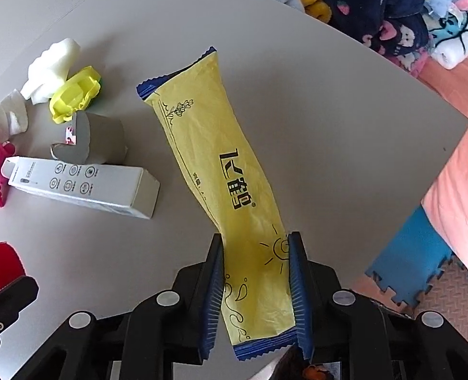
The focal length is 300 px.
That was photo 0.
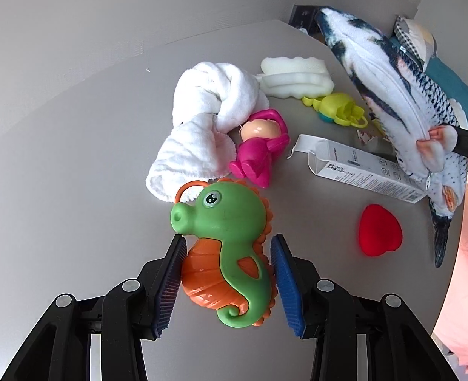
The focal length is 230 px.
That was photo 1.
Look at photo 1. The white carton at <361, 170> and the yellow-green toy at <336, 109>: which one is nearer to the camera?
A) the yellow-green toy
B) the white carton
B

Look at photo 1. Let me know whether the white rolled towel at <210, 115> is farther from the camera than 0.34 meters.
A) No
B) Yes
A

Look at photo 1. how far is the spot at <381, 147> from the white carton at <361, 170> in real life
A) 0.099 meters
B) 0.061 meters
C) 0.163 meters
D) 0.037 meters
B

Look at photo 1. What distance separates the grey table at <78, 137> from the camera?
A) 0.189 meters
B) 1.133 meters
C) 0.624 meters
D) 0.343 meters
A

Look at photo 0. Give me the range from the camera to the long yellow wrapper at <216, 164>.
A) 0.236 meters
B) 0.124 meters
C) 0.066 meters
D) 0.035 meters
B

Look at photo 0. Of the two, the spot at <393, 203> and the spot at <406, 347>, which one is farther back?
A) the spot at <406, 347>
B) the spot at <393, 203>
B

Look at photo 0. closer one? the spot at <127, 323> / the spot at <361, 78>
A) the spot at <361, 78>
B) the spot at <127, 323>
B

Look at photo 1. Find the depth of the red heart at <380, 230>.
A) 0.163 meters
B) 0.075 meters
A

